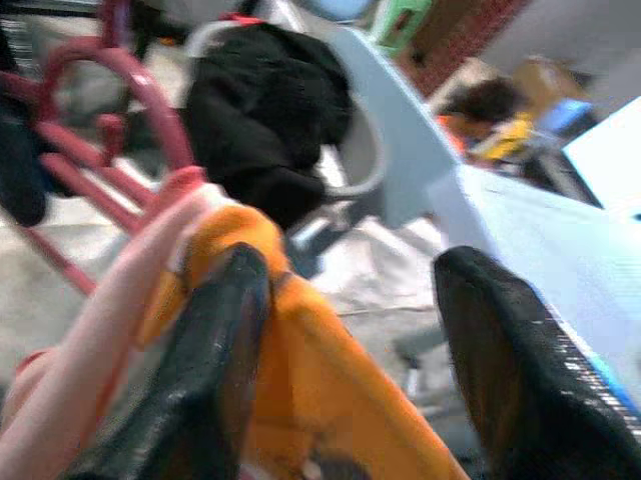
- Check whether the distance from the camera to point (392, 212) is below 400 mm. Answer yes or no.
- no
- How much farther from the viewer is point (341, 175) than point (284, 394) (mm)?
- 562 mm
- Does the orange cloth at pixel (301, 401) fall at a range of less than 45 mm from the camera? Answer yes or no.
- no
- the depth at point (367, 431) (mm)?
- 94 mm
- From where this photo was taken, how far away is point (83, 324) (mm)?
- 126 mm
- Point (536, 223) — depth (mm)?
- 439 mm
